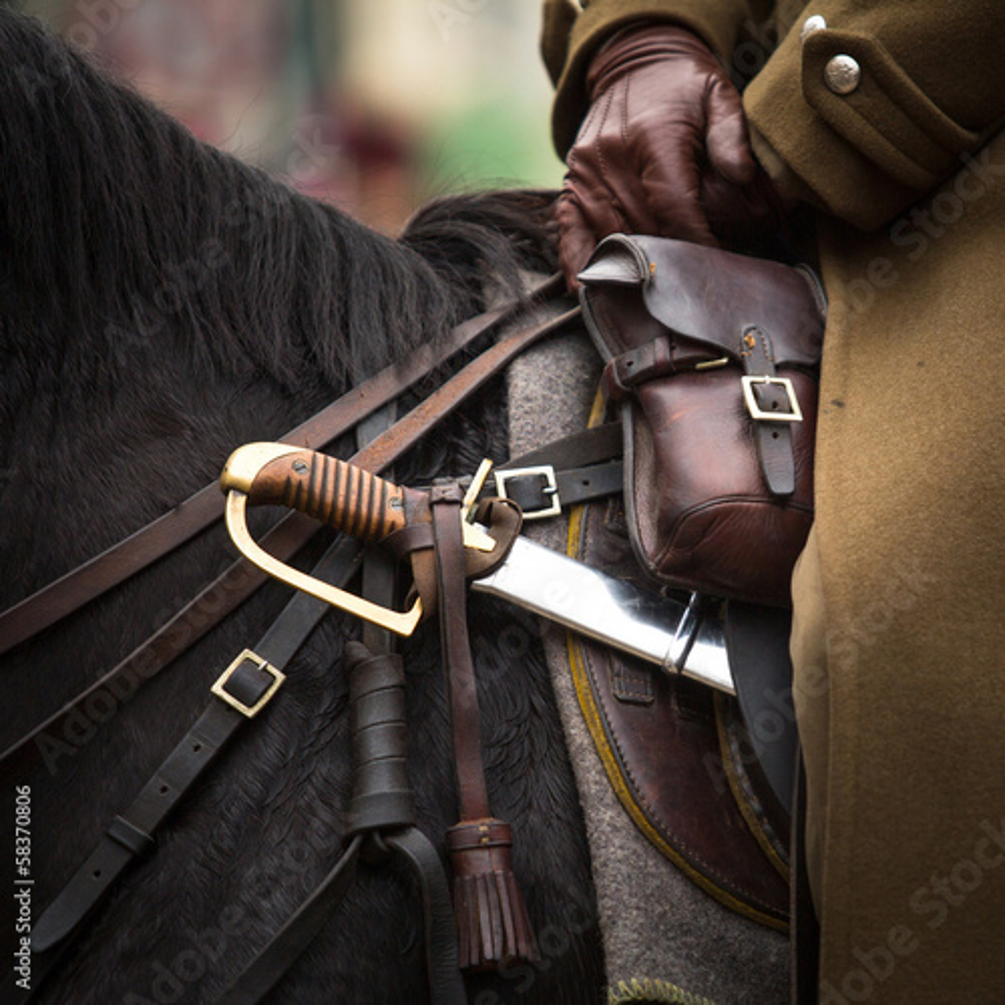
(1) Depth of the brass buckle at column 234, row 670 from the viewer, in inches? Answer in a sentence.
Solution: The camera depth at the brass buckle at column 234, row 670 is 26.5 inches.
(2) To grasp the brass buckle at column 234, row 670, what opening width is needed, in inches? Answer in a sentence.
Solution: To fit around the brass buckle at column 234, row 670, the fingers should spread 1.2 inches.
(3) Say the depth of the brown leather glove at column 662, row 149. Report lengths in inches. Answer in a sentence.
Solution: The camera sees the brown leather glove at column 662, row 149 at a depth of 30.3 inches.
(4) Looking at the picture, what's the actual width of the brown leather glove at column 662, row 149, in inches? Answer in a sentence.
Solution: The true width of the brown leather glove at column 662, row 149 is 4.2 inches.
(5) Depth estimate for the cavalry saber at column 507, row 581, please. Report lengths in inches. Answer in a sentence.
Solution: The camera's distance to the cavalry saber at column 507, row 581 comes out to 27.3 inches.
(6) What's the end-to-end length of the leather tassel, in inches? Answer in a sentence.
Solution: The overall length of the leather tassel works out to 2.8 inches.
